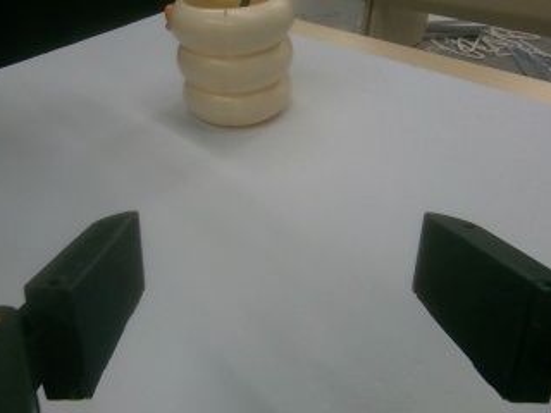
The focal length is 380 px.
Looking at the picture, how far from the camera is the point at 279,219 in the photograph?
0.257m

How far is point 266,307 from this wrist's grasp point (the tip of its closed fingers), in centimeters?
10.8

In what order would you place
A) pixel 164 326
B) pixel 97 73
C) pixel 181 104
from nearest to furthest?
pixel 164 326, pixel 181 104, pixel 97 73

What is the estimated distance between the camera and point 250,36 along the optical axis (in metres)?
0.279

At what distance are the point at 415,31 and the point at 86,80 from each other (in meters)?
1.924

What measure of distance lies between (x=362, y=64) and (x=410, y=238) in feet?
0.838

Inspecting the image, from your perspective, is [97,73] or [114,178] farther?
[97,73]

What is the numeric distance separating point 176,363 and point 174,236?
86 millimetres

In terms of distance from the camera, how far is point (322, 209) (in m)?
0.264

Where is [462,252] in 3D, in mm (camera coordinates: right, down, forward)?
(41, 10, 87)

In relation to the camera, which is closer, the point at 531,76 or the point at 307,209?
the point at 307,209

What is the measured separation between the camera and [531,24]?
1.355 meters

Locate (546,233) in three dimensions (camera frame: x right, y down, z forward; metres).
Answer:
(0.170, 0.017, 0.249)

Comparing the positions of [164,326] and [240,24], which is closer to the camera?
[164,326]

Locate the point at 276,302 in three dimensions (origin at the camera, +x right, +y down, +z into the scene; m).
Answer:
(0.000, 0.054, 0.211)

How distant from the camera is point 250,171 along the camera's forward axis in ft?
0.961

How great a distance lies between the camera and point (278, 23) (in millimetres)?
286

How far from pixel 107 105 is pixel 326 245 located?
27.1 cm

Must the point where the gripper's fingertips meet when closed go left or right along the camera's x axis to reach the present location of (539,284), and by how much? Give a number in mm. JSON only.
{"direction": "right", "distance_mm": 48}

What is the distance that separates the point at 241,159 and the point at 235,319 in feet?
0.470

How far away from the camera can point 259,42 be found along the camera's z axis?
0.935 feet

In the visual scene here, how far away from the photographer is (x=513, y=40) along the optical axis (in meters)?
2.075

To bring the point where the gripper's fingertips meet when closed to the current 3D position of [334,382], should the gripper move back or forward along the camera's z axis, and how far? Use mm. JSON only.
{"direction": "forward", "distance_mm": 67}

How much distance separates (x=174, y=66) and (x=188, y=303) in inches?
12.63

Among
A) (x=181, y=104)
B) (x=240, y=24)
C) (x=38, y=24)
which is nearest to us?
(x=240, y=24)

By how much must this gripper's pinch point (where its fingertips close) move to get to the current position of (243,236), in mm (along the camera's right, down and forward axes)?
(-20, 13, 133)

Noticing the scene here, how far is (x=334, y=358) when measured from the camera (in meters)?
0.188
